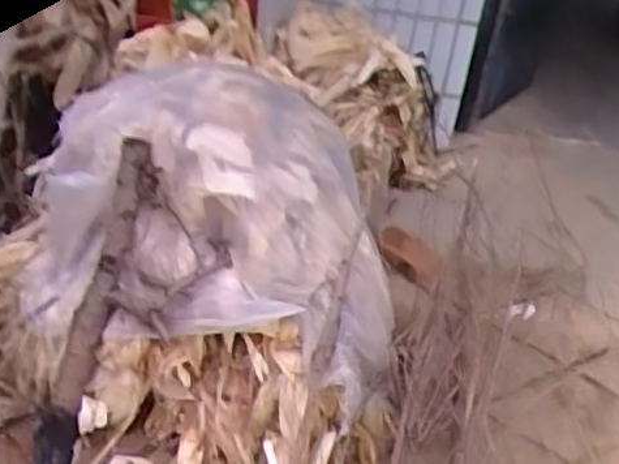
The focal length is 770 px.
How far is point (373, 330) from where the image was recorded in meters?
1.60

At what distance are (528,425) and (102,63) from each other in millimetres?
1349

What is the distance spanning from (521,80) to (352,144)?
1.05m

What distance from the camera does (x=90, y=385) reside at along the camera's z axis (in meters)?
1.58

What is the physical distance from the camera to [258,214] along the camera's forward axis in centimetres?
144.5

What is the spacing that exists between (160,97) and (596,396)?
1.23 m

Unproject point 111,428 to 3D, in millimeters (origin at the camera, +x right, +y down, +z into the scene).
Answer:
(-396, 392, 1564)

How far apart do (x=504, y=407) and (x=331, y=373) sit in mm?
525

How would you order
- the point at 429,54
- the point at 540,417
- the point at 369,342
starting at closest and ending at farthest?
the point at 369,342 < the point at 540,417 < the point at 429,54

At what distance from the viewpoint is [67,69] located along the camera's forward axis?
2086 mm

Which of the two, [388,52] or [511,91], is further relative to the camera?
[511,91]

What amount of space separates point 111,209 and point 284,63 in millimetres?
623

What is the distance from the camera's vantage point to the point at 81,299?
1.56 metres

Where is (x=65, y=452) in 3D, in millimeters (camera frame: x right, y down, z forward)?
(-496, 450, 1598)

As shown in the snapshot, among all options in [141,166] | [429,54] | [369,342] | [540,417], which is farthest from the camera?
[429,54]

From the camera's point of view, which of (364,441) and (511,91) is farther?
(511,91)

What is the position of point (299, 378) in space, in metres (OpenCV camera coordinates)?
(-0.021, 0.295, 1.556)

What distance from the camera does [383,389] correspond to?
67.58 inches

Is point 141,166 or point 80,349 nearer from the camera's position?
point 141,166

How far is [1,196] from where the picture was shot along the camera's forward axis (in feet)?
5.37

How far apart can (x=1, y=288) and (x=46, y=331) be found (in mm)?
136

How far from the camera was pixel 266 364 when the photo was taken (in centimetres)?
155.2

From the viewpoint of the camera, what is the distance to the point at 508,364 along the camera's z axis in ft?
6.18
